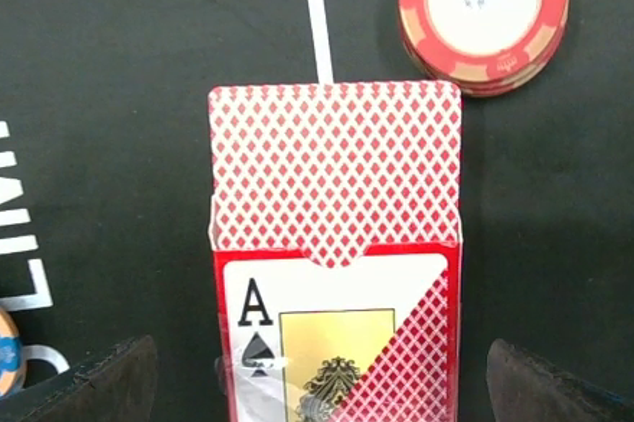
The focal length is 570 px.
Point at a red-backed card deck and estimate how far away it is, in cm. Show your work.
Pixel: (335, 232)
Edges: (219, 311), (458, 308)
Span in the image = √((458 - 219)² + (311 - 308)²) = 239 px
Physical span ≈ 6.4 cm
Distance = focal length × physical span / span in the image = 570 × 6.4 / 239 = 15.3 cm
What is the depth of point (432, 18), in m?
0.135
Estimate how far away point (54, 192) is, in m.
0.167
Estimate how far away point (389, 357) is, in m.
0.154
